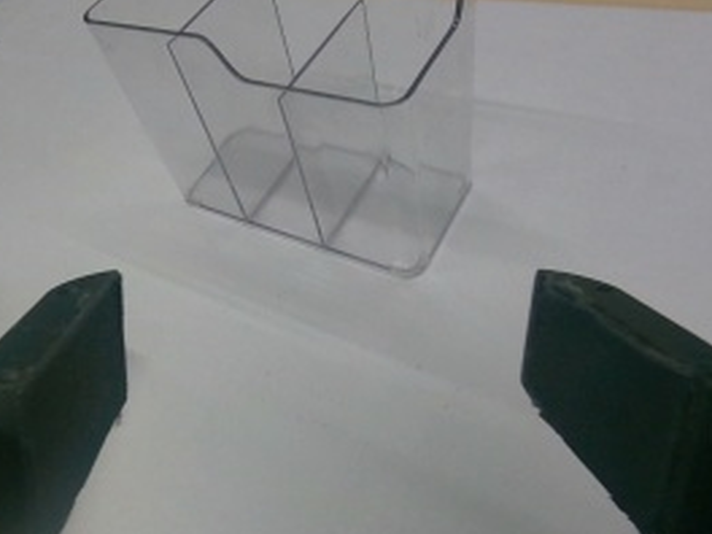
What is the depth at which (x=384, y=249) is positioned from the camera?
23.3 cm

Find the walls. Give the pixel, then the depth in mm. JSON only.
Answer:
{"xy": [314, 122], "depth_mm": 186}

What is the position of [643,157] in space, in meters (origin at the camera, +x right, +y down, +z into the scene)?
(0.115, -0.045, 0.257)

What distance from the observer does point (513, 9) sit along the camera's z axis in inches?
13.15

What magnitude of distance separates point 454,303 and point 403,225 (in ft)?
0.127

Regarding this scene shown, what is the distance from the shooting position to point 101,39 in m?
0.209

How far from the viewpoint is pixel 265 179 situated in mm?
229

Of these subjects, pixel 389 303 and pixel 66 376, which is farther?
pixel 389 303

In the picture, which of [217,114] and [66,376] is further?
[217,114]

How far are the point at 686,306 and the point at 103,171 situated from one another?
0.904 feet

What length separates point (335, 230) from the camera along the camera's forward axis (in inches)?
9.32

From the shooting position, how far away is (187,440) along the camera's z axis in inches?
8.21

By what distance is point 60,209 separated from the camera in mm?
297

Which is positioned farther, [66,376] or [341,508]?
[341,508]

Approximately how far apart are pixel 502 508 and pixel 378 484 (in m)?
0.038

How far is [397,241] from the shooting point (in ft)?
0.735

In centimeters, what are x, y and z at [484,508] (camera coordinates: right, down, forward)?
(3.8, 7.3, 18.4)

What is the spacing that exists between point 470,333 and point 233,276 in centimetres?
10.1
